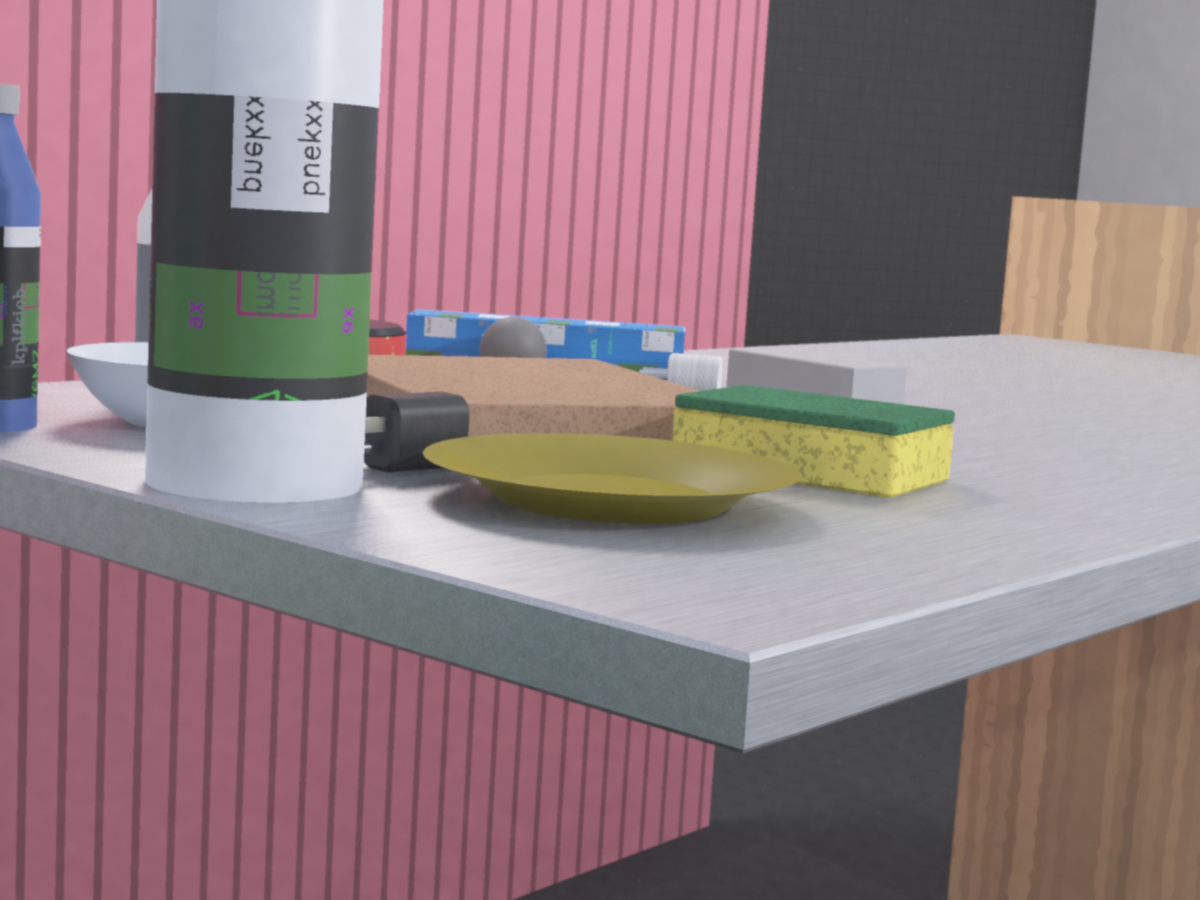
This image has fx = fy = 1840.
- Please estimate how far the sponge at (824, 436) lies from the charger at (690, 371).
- I'd say 0.327 m.
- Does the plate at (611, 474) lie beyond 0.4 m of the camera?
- Yes.
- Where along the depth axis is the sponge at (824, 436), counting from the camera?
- About 0.831 m.
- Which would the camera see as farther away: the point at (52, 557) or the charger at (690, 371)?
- The point at (52, 557) is the farther one.
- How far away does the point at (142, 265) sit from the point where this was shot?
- It's 0.998 m away.
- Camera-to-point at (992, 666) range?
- I'd estimate 0.645 m.
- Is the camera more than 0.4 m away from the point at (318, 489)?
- Yes.
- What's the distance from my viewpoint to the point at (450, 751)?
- Roughly 1.858 m from the viewpoint.
